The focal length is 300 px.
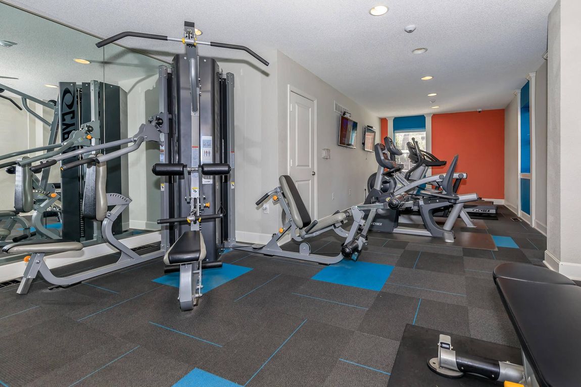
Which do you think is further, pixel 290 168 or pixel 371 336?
pixel 290 168

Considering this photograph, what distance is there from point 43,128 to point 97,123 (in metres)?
0.53

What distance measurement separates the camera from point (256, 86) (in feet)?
13.1

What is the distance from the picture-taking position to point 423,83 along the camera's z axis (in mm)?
5340

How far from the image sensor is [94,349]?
5.34 ft

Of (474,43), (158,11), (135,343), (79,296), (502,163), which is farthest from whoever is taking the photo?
(502,163)

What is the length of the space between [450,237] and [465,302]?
2153mm

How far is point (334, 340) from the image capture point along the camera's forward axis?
171 cm

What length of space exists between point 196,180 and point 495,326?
2.46m

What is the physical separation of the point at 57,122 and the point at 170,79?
1.27 m

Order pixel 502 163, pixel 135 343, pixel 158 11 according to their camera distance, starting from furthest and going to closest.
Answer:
pixel 502 163 > pixel 158 11 > pixel 135 343

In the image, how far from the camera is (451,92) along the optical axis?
597 cm

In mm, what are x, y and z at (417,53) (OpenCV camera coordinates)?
(1697, -1869, 3961)

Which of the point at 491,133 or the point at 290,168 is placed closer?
the point at 290,168

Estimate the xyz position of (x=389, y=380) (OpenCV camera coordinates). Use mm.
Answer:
(459, 867, 1372)

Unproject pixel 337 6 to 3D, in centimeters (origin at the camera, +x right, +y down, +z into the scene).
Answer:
(44, -174, 276)

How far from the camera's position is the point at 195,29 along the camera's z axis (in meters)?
3.21

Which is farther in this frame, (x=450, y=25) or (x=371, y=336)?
(x=450, y=25)

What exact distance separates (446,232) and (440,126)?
16.9 feet

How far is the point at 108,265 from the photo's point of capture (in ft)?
9.37

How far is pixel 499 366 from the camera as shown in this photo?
1.31 m

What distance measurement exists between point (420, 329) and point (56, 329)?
7.37ft

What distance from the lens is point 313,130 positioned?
4.85 metres
